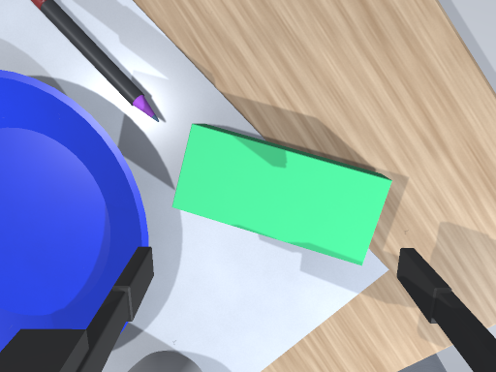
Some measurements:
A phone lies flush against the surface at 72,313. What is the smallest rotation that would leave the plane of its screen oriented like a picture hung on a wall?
58 degrees
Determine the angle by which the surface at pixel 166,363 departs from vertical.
8 degrees
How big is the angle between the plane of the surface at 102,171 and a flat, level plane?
32 degrees
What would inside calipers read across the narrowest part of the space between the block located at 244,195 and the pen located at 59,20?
2.3 cm
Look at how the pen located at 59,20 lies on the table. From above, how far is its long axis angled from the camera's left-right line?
46 degrees
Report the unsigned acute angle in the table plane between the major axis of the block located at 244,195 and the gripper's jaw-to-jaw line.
15 degrees
